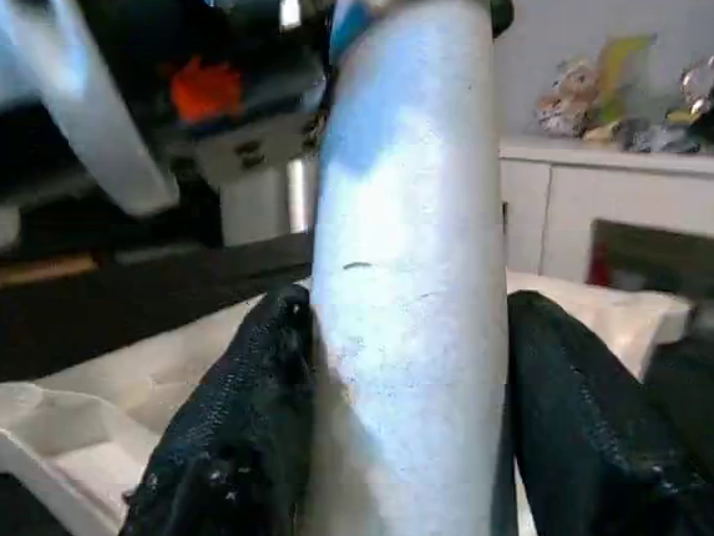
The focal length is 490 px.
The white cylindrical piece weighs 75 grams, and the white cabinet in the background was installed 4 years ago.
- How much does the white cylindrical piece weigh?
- 75 grams
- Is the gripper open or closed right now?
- Its two fingers are closed around something, though held apart by its width.
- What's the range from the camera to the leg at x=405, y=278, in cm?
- 8.7 cm
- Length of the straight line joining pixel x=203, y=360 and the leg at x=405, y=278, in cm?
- 34.4 cm
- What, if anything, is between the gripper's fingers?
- A long, smooth white cylindrical piece with a few small dark scuffs is between them.
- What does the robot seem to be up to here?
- It seems to be gripping and handling a long white rod-like part, perhaps to move or assemble it.
